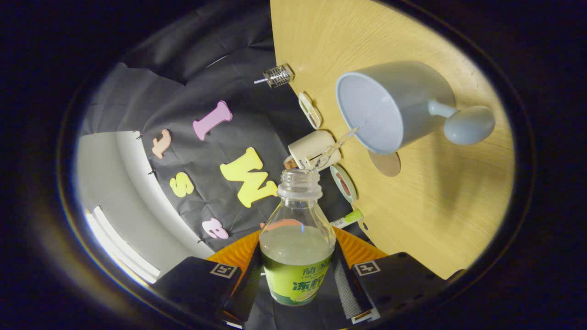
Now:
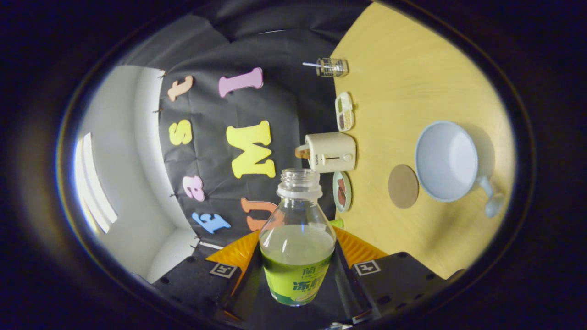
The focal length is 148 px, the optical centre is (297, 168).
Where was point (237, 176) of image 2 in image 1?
[247, 205]
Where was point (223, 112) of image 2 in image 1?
[209, 153]
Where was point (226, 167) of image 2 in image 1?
[235, 202]
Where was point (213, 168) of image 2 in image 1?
[224, 206]
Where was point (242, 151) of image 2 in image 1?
[242, 182]
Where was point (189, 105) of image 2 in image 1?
[177, 157]
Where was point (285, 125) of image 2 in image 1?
[269, 144]
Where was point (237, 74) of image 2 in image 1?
[206, 114]
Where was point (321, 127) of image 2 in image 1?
[301, 133]
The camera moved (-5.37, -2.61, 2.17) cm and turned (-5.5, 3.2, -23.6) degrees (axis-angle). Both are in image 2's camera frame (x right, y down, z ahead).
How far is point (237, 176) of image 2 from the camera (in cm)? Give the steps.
In image 1: (247, 205)
Lens distortion: too large to triangulate
Depth by eye ≈ 84.0 cm
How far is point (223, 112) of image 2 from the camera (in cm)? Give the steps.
In image 1: (209, 153)
Lens distortion: too large to triangulate
Depth by eye ≈ 72.9 cm
